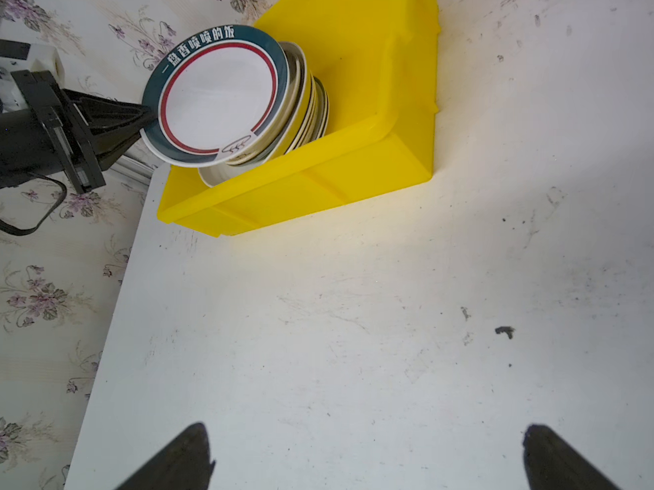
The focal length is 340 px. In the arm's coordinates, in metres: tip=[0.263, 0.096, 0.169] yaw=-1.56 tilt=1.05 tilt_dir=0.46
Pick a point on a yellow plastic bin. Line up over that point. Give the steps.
Yellow plastic bin: at (358, 14)
Where the gripper would land: (513, 425)
Gap right in the picture ≈ -0.088 m
Gap up in the picture ≈ 0.410 m
Picture right, in the arm's axes = (cos(yaw), sin(yaw)) = (cos(-1.56), sin(-1.56)) = (0.011, -1.000)
Picture up, in the arm's axes = (-sin(yaw), cos(yaw)) = (1.000, 0.011)
Move = gap right · picture right + gap up · picture up = -0.088 · (0.011, -1.000) + 0.410 · (1.000, 0.011) = (0.409, 0.093) m
New position = tip + move = (0.263, 0.096) + (0.409, 0.093) = (0.672, 0.189) m
Distance to move = √(0.409² + 0.093²) = 0.419 m
Lined up already (within 0.02 m)? 0.419 ≥ 0.02, so no
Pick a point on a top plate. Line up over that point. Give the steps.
Top plate: at (215, 89)
Where the gripper would land: (513, 425)
Gap right in the picture ≈ -0.234 m
Gap up in the picture ≈ 0.325 m
Picture right, in the arm's axes = (cos(yaw), sin(yaw)) = (cos(-1.56), sin(-1.56)) = (0.011, -1.000)
Picture up, in the arm's axes = (-sin(yaw), cos(yaw)) = (1.000, 0.011)
Move = gap right · picture right + gap up · picture up = -0.234 · (0.011, -1.000) + 0.325 · (1.000, 0.011) = (0.322, 0.238) m
New position = tip + move = (0.263, 0.096) + (0.322, 0.238) = (0.585, 0.334) m
Distance to move = √(0.322² + 0.238²) = 0.400 m
Lined up already (within 0.02 m)? 0.400 ≥ 0.02, so no
